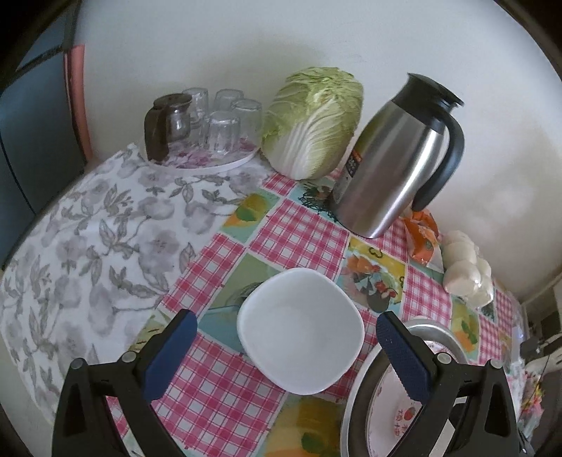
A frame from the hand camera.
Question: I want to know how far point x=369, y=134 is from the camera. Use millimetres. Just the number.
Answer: 258

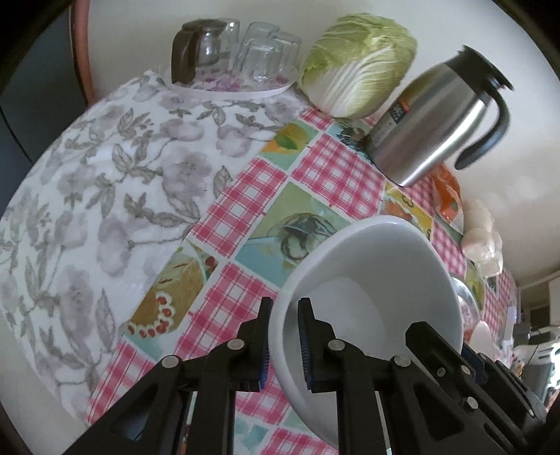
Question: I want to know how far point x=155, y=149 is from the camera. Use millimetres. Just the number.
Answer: 212

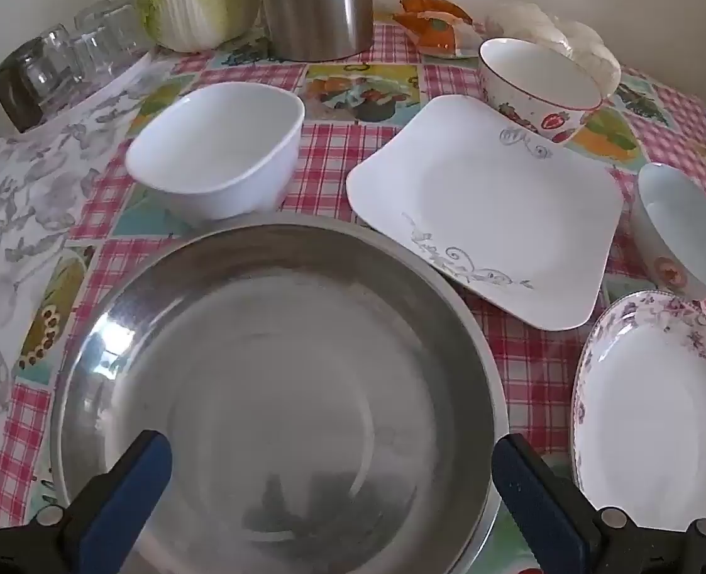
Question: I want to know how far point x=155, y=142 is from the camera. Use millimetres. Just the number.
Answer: 231

